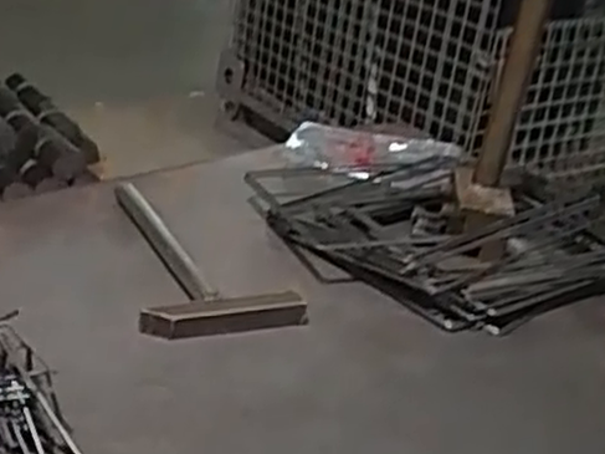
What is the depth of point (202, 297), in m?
0.789
